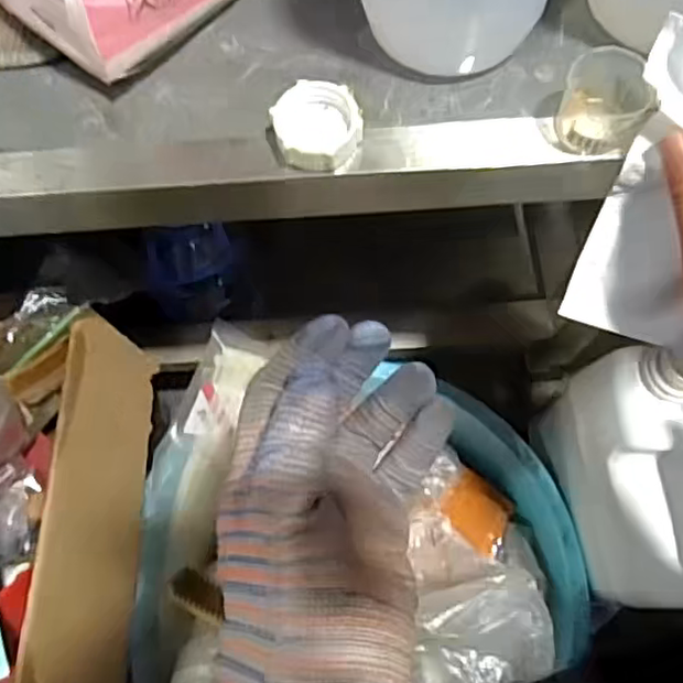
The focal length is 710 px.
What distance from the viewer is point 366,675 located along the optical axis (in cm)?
23.3

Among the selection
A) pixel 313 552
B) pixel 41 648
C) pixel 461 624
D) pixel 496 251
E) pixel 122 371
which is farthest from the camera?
pixel 496 251

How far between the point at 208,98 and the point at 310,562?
24.1cm

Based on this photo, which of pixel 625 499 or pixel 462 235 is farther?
pixel 462 235

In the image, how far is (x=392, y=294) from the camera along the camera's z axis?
29.82 inches

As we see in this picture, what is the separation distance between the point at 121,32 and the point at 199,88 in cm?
5.5

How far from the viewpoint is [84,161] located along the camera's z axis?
33.2 centimetres

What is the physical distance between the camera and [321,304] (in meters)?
0.757

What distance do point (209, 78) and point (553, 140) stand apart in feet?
0.569

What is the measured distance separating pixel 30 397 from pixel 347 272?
0.352 meters

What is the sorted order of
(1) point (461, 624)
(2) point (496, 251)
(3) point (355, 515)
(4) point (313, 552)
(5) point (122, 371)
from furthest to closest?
(2) point (496, 251)
(5) point (122, 371)
(1) point (461, 624)
(3) point (355, 515)
(4) point (313, 552)

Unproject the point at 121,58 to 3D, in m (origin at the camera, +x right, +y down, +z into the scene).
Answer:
(-0.101, -0.130, 0.319)

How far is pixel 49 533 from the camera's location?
17.43 inches

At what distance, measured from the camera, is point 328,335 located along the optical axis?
0.296 m

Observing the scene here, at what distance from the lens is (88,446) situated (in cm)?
48.1

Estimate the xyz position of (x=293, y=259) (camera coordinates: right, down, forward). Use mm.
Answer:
(-51, -87, 742)

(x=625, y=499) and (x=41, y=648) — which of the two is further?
(x=625, y=499)

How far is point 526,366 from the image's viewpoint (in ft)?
2.427

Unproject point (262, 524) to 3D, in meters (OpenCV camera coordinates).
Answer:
(-0.026, 0.060, 0.233)

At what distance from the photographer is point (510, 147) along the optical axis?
329 mm

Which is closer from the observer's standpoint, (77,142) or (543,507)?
(77,142)

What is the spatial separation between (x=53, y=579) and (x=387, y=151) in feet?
1.066

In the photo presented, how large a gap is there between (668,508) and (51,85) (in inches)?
18.17
